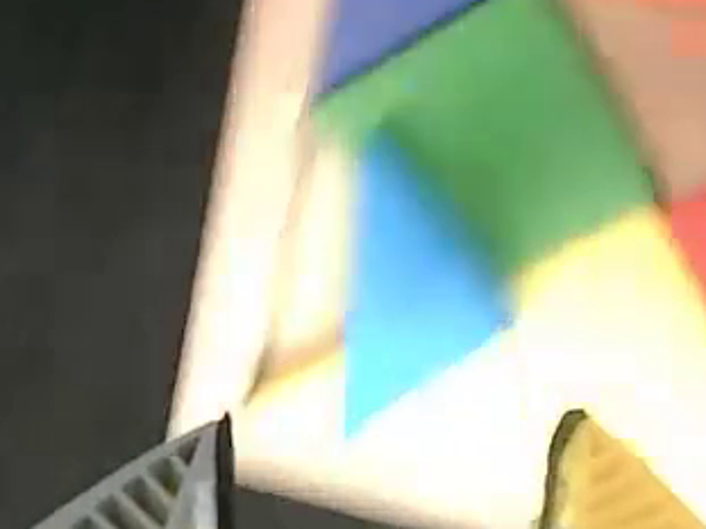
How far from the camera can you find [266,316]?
16.8cm

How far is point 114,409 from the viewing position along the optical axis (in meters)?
0.180

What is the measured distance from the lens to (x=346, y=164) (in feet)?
0.521

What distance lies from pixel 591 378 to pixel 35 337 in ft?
0.308

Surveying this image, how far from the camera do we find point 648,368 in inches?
6.40

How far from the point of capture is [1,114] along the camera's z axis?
6.46 inches

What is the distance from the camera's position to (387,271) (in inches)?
5.98

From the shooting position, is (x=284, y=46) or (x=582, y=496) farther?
(x=284, y=46)

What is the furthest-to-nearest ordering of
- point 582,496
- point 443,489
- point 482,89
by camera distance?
point 443,489, point 482,89, point 582,496

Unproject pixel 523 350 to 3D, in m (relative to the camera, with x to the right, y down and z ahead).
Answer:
(0.027, 0.014, 0.164)

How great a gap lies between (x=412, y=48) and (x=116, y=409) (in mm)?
81

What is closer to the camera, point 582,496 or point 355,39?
point 582,496

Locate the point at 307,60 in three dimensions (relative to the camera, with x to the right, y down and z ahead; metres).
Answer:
(-0.007, -0.030, 0.154)

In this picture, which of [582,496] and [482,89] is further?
[482,89]

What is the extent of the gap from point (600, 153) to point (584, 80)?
11 mm

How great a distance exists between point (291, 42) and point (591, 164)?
47mm

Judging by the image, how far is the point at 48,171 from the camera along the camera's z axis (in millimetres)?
166

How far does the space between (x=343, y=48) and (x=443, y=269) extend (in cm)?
3.5

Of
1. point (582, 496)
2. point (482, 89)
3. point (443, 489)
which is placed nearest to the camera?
point (582, 496)

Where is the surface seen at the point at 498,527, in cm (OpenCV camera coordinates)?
(2.4, 4.4, 17.4)

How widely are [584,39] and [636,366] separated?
5.1 cm

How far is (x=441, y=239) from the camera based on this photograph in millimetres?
150

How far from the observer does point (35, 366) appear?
0.588 ft
